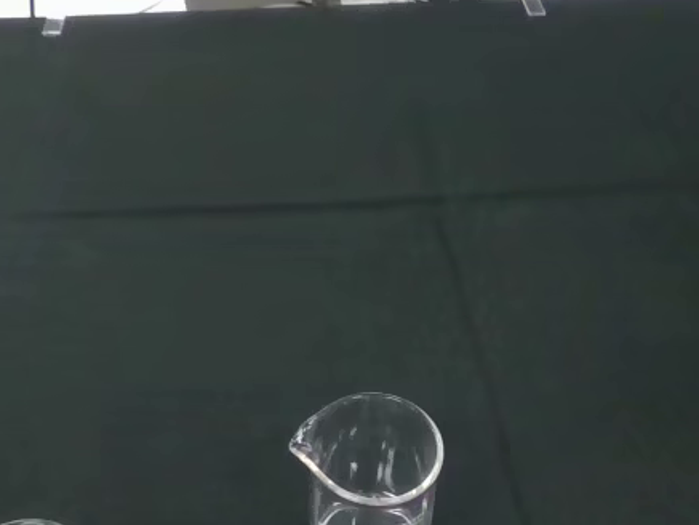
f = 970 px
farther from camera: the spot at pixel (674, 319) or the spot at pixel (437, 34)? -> The spot at pixel (437, 34)
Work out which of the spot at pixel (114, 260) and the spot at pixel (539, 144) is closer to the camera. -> The spot at pixel (114, 260)
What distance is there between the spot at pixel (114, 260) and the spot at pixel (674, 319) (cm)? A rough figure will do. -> About 41 centimetres
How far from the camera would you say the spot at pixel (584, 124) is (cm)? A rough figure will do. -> About 88 centimetres
